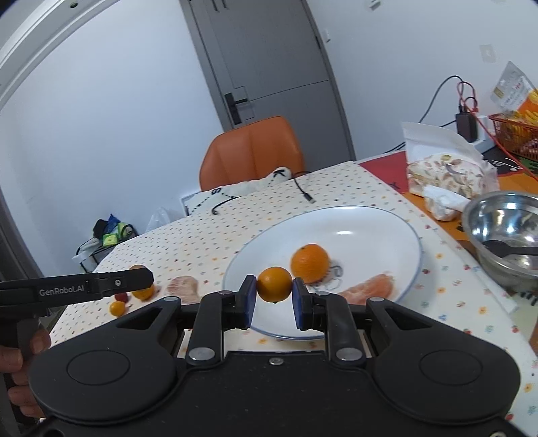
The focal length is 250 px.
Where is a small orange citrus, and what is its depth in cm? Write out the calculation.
Position in the image: (311, 263)
Opposite edges: (295, 253), (326, 274)
Size in pixels = √((326 - 295)² + (274 - 253)²) = 37 px
True size ≈ 4.0 cm
Depth = focal length · true size / size in pixels = 250 · 4.0 / 37 = 27.0 cm
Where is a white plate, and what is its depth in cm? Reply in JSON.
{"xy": [367, 241], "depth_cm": 28.3}
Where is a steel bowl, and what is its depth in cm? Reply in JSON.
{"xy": [483, 214], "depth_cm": 20.7}
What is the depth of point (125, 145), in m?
1.626
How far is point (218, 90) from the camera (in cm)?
156.8
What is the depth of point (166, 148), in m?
1.689
